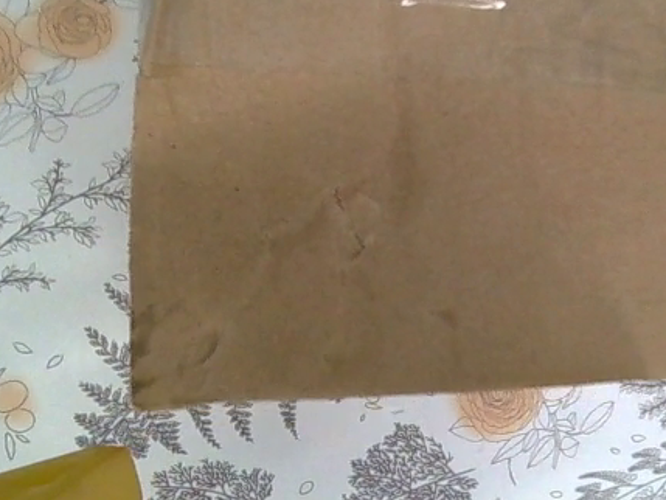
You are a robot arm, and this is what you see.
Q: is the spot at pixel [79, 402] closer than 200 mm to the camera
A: no
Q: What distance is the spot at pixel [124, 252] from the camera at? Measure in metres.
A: 0.247 m
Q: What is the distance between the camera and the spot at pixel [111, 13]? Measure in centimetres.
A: 25.2 cm
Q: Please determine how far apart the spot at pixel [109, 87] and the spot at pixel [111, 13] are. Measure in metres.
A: 0.030 m
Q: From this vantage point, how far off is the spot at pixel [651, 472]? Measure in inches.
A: 10.6 in
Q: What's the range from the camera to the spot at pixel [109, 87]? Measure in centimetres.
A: 25.0 cm
